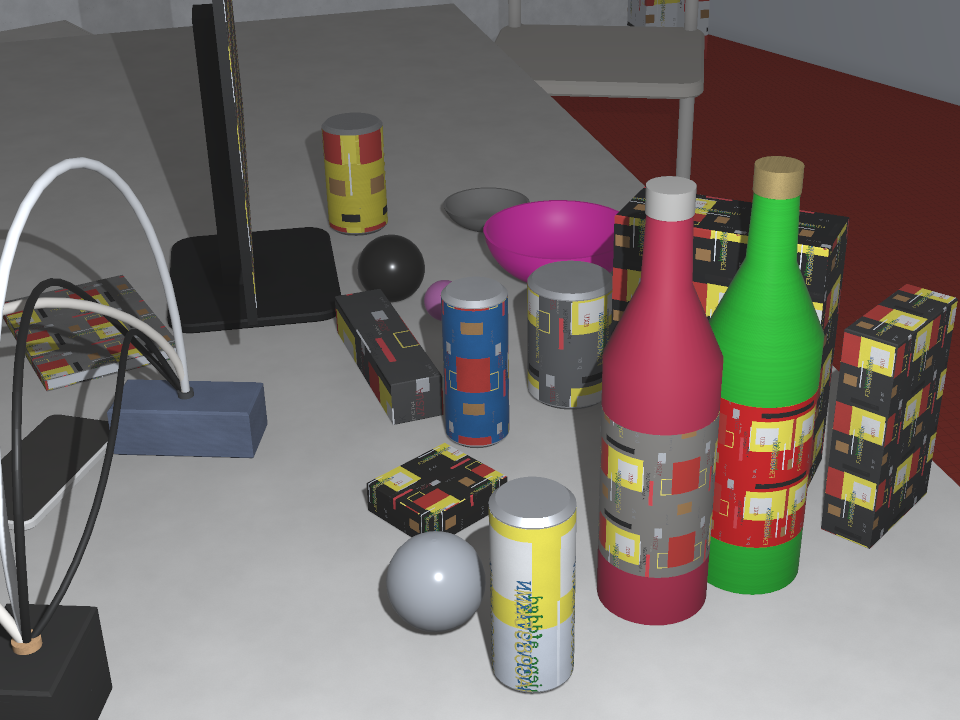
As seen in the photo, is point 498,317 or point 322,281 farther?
point 322,281

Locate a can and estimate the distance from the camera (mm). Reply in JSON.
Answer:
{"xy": [532, 583], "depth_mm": 830}

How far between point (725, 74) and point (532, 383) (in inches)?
127.56

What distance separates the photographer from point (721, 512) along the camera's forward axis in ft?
3.077

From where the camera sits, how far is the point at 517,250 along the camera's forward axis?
1451mm

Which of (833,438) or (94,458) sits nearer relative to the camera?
(833,438)

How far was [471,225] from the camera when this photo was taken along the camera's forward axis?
1506 mm

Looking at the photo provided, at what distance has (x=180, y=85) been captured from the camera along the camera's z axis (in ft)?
6.675

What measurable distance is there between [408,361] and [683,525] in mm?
364

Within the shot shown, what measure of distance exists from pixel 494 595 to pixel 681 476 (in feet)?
0.461

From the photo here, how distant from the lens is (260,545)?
102.2 centimetres

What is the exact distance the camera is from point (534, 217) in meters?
1.469

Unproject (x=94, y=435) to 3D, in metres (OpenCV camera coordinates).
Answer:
(-0.320, 0.063, 1.149)

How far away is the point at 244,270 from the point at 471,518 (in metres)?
0.277

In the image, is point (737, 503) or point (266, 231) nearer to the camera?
point (737, 503)

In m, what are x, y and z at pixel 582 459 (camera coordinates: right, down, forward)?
(0.083, 0.080, 1.117)

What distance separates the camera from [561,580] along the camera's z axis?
32.94 inches

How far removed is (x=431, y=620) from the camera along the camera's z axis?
900 millimetres
